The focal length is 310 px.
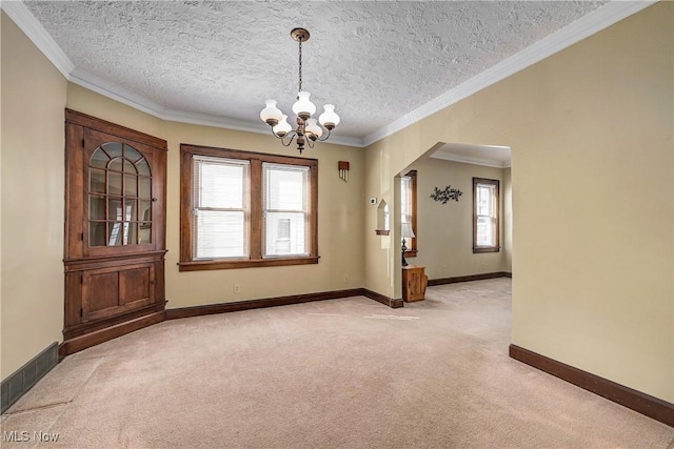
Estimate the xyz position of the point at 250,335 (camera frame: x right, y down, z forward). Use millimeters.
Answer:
(-996, 1280, 3598)

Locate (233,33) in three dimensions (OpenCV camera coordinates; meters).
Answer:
(-0.84, -1.55, 2.54)

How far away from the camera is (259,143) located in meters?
4.82

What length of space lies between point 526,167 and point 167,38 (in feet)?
10.9

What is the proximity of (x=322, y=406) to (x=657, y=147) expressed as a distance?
2.83 meters

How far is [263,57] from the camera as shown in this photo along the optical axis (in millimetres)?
2893

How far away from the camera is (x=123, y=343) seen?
133 inches

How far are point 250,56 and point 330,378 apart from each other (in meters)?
2.93

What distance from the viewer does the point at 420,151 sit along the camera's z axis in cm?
421

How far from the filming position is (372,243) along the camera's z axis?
5410mm

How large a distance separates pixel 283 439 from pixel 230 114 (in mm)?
3938

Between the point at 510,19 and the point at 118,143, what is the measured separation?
4047mm

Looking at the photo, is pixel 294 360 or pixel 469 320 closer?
pixel 294 360

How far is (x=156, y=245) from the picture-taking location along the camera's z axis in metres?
4.08

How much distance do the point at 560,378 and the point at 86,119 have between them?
504 centimetres

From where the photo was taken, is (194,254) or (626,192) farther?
(194,254)

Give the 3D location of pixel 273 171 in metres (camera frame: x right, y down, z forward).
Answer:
(-1.01, -0.83, 4.97)

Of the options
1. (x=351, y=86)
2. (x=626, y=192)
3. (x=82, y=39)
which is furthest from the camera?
(x=351, y=86)

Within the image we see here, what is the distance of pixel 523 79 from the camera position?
9.41 feet

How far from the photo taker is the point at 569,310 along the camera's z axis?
2562 mm

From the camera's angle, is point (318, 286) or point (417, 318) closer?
point (417, 318)

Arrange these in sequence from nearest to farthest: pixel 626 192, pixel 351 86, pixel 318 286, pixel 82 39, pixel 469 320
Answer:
pixel 626 192 < pixel 82 39 < pixel 351 86 < pixel 469 320 < pixel 318 286

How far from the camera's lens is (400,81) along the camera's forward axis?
11.1 feet
